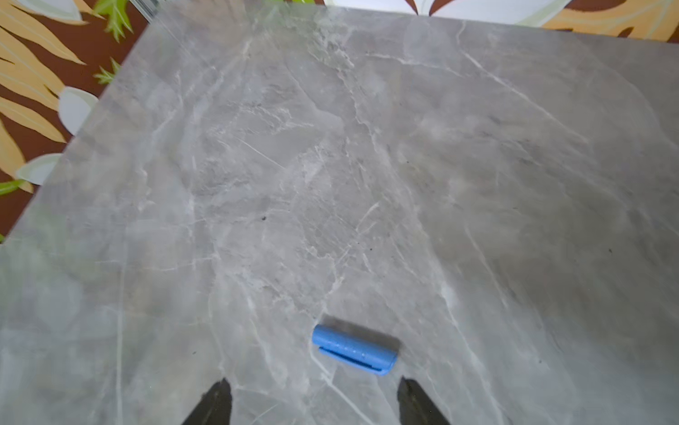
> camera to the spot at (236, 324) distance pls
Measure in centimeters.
I'd estimate 24 cm.
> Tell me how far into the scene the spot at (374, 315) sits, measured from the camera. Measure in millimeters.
217 mm.
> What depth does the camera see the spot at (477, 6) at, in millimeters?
275 mm.
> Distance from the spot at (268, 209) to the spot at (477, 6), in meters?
approx 0.24 m
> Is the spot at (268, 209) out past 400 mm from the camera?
no
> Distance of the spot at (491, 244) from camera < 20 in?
yes
